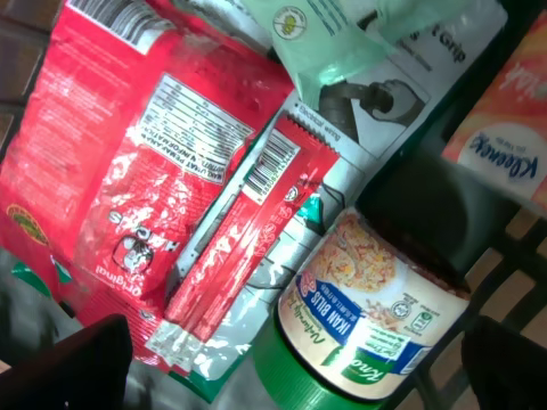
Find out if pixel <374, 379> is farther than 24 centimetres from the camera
no
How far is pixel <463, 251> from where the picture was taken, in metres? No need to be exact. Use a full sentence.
From the viewpoint of this photo, pixel <463, 251> is 0.18 metres away.
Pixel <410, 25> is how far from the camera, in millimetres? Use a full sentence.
Seen from the camera, pixel <410, 25> lies at a depth of 147 millimetres.
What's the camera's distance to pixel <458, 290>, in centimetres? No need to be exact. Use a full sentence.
The estimated depth of pixel <458, 290> from the camera is 14 centimetres.
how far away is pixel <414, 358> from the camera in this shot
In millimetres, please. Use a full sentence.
Seen from the camera, pixel <414, 358> lies at a depth of 143 millimetres.
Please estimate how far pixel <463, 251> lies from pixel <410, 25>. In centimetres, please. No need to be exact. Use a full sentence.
The 3D distance between pixel <463, 251> and pixel <410, 25> comes to 11 centimetres.
